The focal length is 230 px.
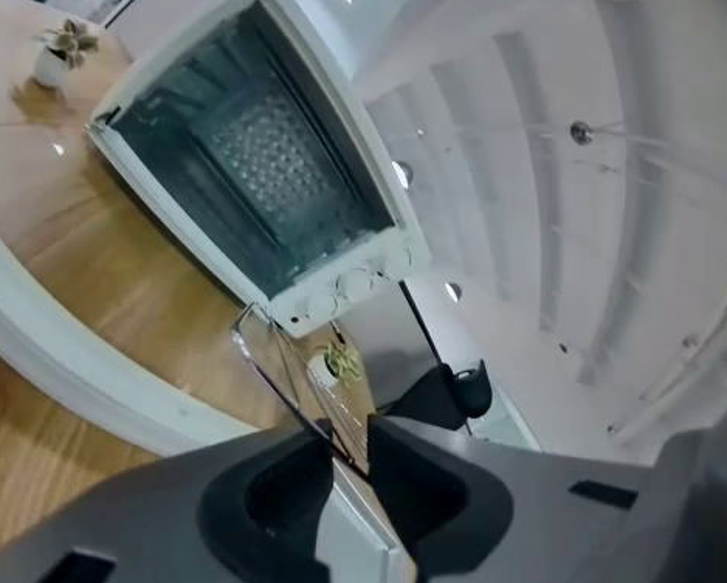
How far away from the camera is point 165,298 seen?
0.186m

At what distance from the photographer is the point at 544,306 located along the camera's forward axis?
4058 mm

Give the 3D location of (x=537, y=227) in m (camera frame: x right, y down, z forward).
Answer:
(2.803, -1.056, 3.288)

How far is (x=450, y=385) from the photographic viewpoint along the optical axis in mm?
861

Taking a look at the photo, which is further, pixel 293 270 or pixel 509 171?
pixel 509 171

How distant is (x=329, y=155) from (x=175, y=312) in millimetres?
403

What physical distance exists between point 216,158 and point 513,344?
5862 millimetres

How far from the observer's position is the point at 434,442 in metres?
0.069

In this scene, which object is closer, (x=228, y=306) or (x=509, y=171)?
(x=228, y=306)

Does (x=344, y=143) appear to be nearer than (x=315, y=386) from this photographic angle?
Yes

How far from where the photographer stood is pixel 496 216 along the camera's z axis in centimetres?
405.0

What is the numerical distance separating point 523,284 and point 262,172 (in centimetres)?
531.1

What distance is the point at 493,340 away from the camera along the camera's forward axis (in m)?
5.000

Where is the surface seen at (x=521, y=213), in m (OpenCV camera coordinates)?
(2.627, -1.313, 3.437)

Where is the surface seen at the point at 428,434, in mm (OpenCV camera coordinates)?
(24, 52, 75)

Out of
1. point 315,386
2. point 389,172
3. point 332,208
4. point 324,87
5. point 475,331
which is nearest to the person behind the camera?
point 324,87

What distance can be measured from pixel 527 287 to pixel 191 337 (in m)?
5.442

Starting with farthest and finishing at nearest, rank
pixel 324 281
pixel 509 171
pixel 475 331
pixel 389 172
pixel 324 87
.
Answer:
pixel 475 331 > pixel 509 171 > pixel 324 281 > pixel 389 172 > pixel 324 87

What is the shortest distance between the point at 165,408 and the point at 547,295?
5191 millimetres

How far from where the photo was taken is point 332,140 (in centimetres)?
28.3

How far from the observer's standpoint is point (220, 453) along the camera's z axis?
5.6 cm

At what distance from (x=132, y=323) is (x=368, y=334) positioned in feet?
2.392

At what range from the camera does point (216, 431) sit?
0.121 metres
